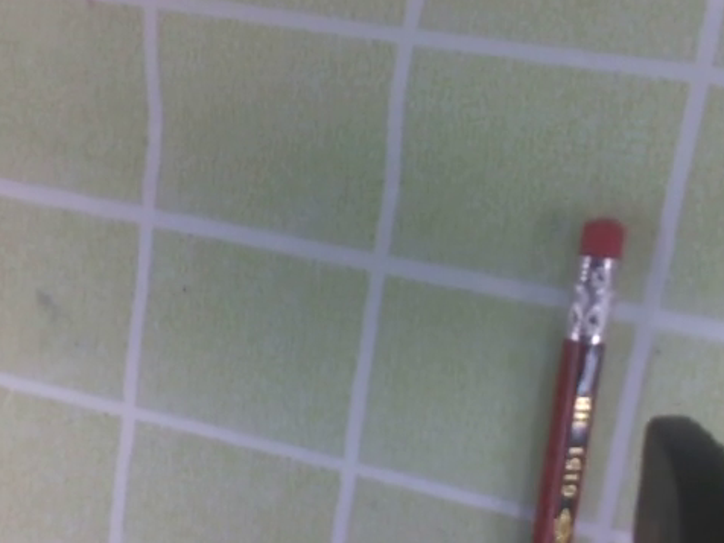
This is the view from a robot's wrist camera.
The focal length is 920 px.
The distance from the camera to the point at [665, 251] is 15.6 centimeters.
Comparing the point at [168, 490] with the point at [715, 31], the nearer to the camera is the point at [715, 31].
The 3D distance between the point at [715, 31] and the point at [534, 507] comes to 8.9 centimeters.
